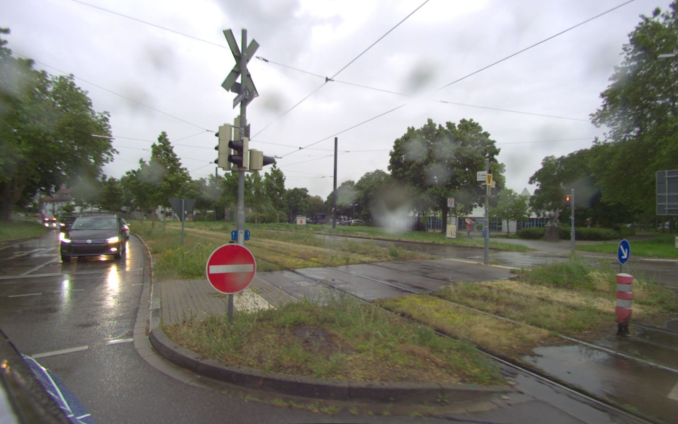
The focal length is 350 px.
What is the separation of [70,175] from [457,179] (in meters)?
47.1

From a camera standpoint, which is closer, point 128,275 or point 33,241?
point 128,275

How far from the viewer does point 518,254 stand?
18796 mm

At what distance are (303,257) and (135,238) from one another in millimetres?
19422

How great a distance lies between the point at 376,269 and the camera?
10983 mm

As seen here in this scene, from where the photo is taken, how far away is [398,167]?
132ft

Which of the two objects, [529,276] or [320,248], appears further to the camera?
[320,248]

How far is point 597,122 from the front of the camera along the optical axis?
31112 millimetres

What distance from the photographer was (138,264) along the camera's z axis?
1198 cm

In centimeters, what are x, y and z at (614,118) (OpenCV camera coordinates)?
(2413, -770, 3027)

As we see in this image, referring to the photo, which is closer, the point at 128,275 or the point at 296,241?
the point at 128,275

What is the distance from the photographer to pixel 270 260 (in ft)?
41.8

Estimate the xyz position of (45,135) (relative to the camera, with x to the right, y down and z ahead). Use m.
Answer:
(-26.85, -6.80, 32.76)

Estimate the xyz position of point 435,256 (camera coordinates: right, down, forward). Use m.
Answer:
(4.07, 1.78, 14.14)

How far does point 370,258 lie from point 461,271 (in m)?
4.11

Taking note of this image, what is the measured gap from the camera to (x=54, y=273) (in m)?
9.79

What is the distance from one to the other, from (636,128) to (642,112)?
170 centimetres

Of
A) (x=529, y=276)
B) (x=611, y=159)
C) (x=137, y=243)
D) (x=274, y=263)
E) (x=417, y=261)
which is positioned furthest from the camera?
(x=611, y=159)

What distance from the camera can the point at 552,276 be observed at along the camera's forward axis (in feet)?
30.1

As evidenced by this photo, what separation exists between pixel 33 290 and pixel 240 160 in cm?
516

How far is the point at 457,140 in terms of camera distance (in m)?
35.7

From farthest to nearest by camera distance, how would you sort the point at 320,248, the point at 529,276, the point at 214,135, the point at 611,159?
the point at 611,159 → the point at 320,248 → the point at 529,276 → the point at 214,135

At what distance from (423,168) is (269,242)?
1859 centimetres
